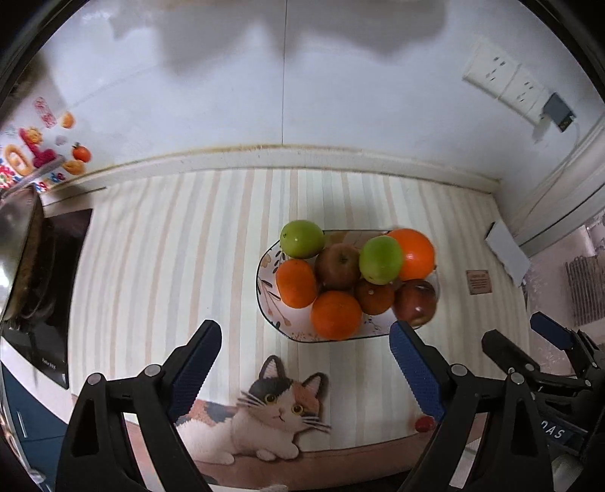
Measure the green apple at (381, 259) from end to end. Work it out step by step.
Actual span: about 5.8 cm
Endpoints: (381, 235), (381, 284)
Apparent span = 284 - 235 = 49 px
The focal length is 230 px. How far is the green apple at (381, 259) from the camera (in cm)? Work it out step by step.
Distance from the camera = focal length * actual span / apparent span = 230 * 5.8 / 49 = 27.2 cm
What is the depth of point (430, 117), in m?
0.303
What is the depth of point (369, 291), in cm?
28.0
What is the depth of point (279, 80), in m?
0.257
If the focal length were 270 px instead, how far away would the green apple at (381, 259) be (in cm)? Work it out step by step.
Distance from the camera = focal length * actual span / apparent span = 270 * 5.8 / 49 = 32.0 cm
